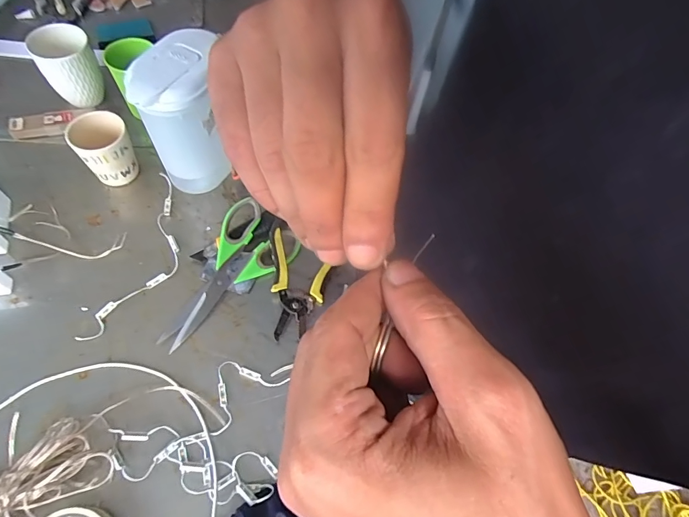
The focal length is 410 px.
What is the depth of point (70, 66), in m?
0.615
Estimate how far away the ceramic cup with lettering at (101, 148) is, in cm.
59.0
